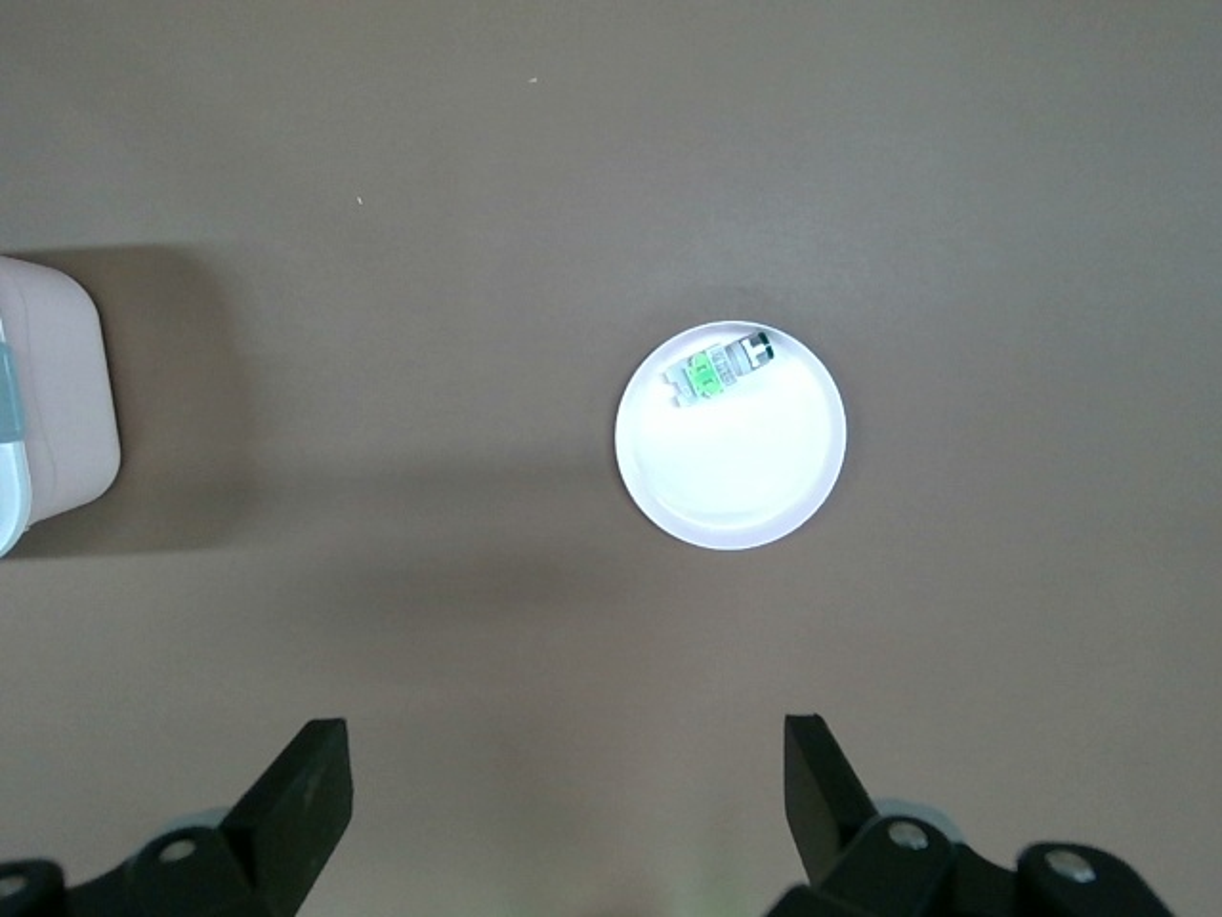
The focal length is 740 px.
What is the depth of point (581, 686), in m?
0.645
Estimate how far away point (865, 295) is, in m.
0.587
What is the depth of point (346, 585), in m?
0.639
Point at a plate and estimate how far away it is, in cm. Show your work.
Location: (728, 469)
Endpoints: (649, 517), (812, 354)
Size in pixels = sqrt((812 - 649)^2 + (517 - 354)^2) = 231 px
Physical size ≈ 18.4 cm
Distance = focal length * physical size / size in pixels = 740 * 18.4 / 231 = 58.9 cm
